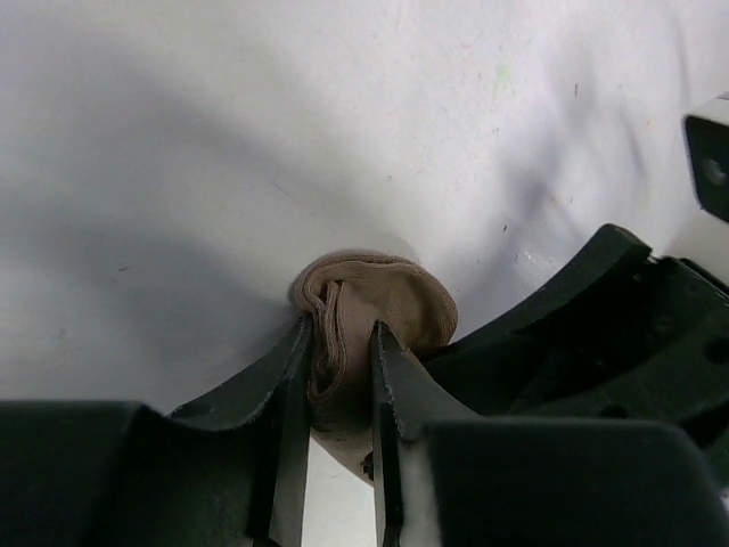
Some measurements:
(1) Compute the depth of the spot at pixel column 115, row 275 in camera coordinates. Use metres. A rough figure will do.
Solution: Depth: 0.11 metres.
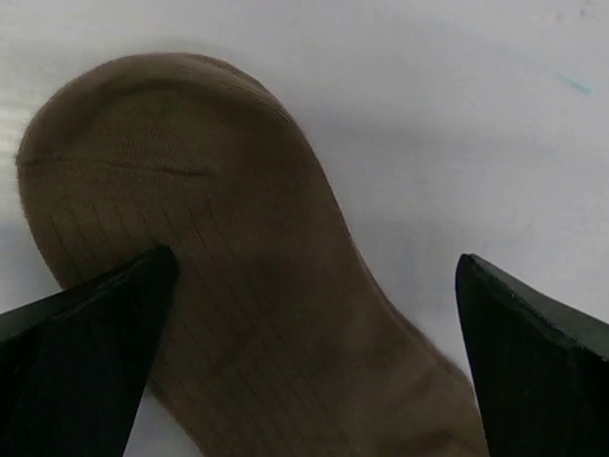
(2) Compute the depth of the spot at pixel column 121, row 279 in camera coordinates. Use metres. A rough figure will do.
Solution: Depth: 0.12 metres.
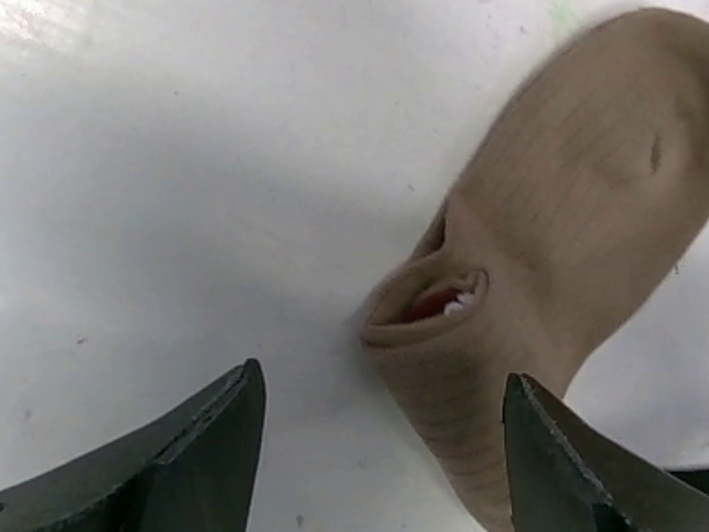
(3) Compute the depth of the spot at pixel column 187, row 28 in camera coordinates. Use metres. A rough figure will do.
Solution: Depth: 0.17 metres.
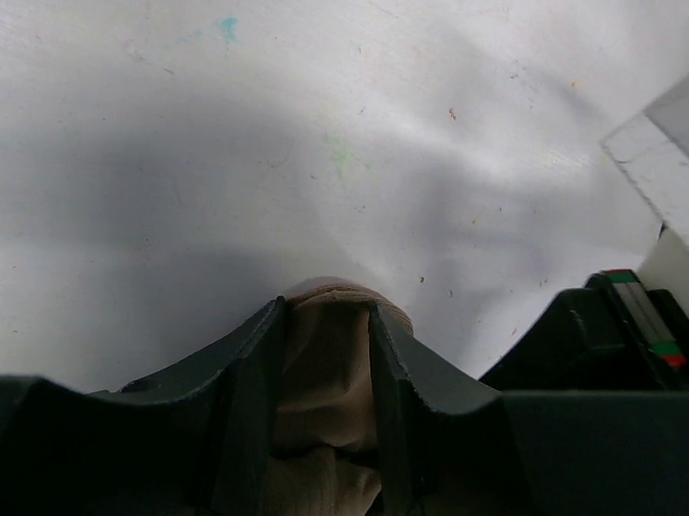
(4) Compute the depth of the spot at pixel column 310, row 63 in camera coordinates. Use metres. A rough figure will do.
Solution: Depth: 0.14 metres.
